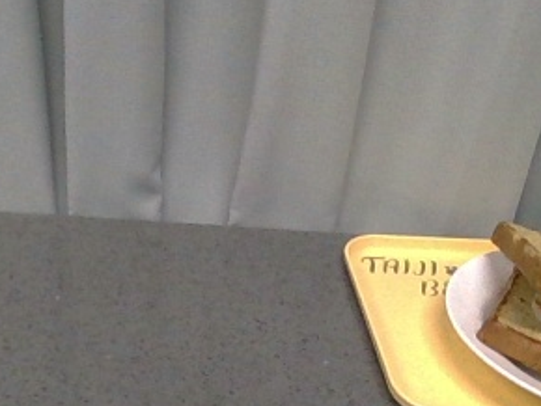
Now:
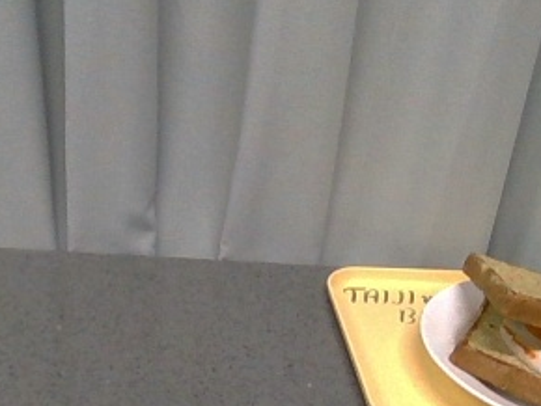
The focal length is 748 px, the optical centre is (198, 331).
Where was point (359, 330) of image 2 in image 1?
[378, 303]
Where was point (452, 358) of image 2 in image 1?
[480, 335]
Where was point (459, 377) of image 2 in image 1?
[488, 355]
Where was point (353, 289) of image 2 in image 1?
[372, 258]
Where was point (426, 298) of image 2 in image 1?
[450, 269]
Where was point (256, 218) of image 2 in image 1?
[269, 182]
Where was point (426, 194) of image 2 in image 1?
[451, 158]
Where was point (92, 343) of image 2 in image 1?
[93, 315]
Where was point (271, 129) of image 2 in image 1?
[287, 85]
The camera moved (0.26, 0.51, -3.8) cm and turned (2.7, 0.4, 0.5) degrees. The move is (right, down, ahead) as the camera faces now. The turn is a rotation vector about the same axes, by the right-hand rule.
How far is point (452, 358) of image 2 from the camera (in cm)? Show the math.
Match in image 1: (480, 335)
Lens distortion: small
Corrected for the turn = (480, 335) rotated by (-2.7, -0.4, -0.5) degrees = (475, 368)
Parallax in x = 475 - 452 = 23 px
Pixels from centre = 475 - 198 = 277 px
Depth = (focal length * move right - pixels from centre * move ahead) / parallax = (748 * 0.26 - 277 * (-3.8)) / 23 = (194.48 - (-1052.6)) / 23 = 1247.08 / 23 = 54.2 cm
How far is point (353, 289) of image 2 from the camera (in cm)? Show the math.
Match in image 1: (372, 258)
Lens distortion: small
Corrected for the turn = (372, 258) rotated by (-2.7, -0.4, -0.5) degrees = (365, 292)
Parallax in x = 365 - 353 = 12 px
Pixels from centre = 365 - 198 = 167 px
Depth = (focal length * move right - pixels from centre * move ahead) / parallax = (748 * 0.26 - 167 * (-3.8)) / 12 = (194.48 - (-634.6)) / 12 = 829.08 / 12 = 69.1 cm
